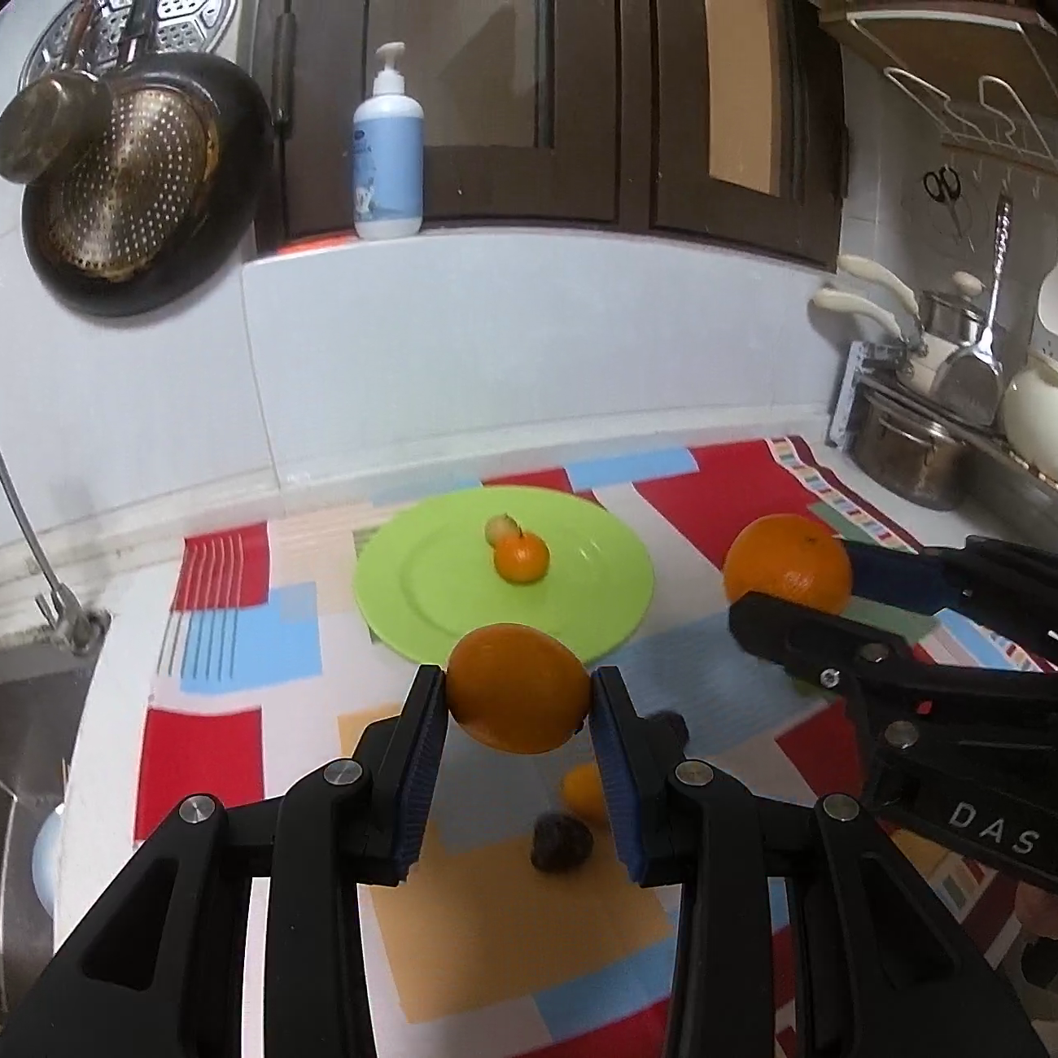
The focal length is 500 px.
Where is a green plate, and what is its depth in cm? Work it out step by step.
Location: (426, 582)
Endpoints: (354, 578), (652, 571)
Apparent size = √((652 − 354)² + (578 − 571)²) = 298 px
True size ≈ 22.0 cm
Distance from the camera = focal length × true size / apparent size = 500 × 22.0 / 298 = 36.9 cm
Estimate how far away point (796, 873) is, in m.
0.06
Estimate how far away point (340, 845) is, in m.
0.06
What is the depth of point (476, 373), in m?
0.43
